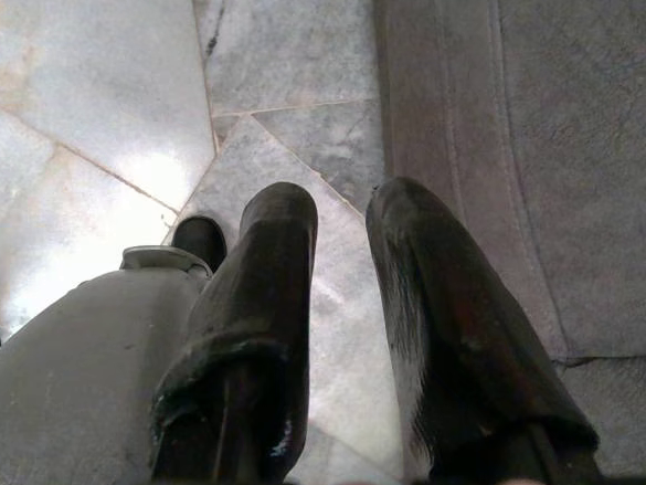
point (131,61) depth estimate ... 59.2 cm
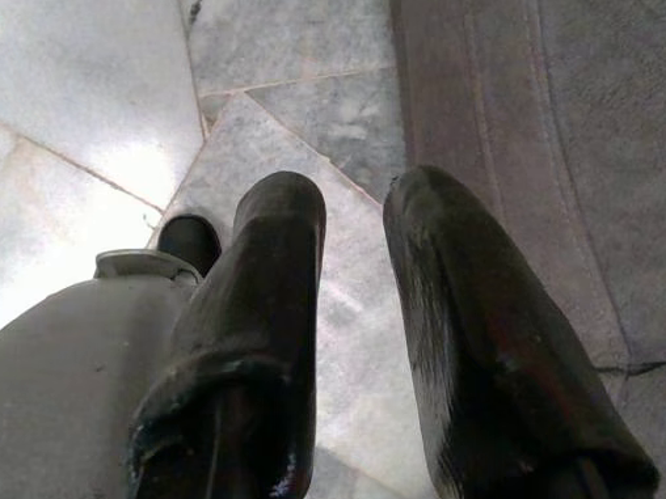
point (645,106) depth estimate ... 26.7 cm
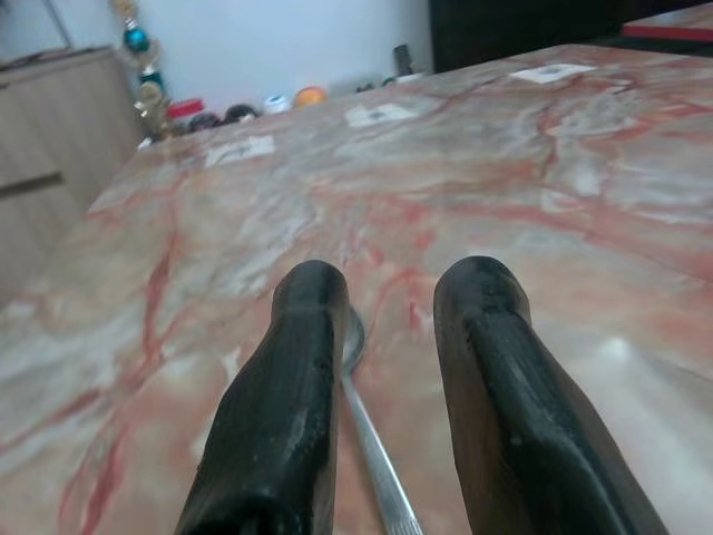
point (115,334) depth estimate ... 32.5 cm
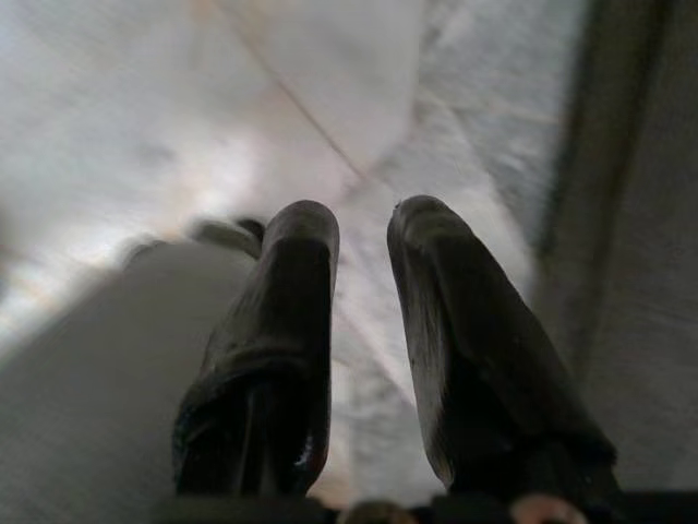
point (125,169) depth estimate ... 57.9 cm
